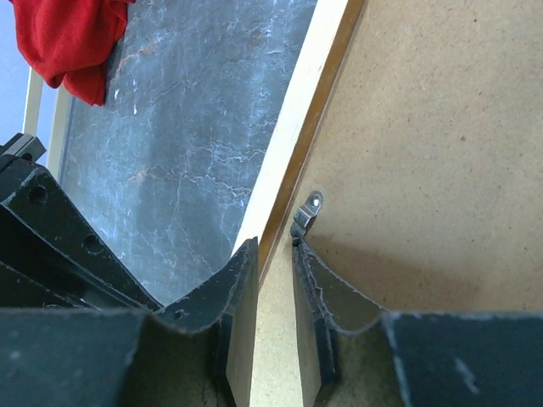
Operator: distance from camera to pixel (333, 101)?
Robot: 14.1 cm from the camera.
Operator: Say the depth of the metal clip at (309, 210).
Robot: I'd say 14.9 cm.
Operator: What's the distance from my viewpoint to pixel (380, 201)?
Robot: 12.6 cm or so.
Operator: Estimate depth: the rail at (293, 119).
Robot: About 14.5 cm.
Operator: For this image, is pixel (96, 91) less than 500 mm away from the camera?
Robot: Yes.
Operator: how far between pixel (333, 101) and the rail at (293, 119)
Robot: Somewhere around 1.7 cm.
